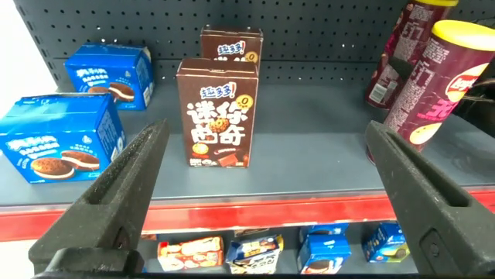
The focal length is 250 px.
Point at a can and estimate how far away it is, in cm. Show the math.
Position in the image: (458, 55)
Endpoints: (419, 61), (463, 95)
Span in the image = sqrt((463 - 419)^2 + (95 - 61)^2) = 56 px
True span ≈ 6.5 cm
Depth = focal length * true span / span in the image = 250 * 6.5 / 56 = 29.0 cm
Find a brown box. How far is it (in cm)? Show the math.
Position in the image: (217, 82)
Endpoints: (181, 112), (254, 113)
Span in the image = sqrt((254 - 181)^2 + (113 - 112)^2) = 73 px
True span ≈ 8.8 cm
Depth = focal length * true span / span in the image = 250 * 8.8 / 73 = 30.1 cm
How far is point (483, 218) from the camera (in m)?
0.08
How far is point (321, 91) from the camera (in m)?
0.55
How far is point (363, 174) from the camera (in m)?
0.39
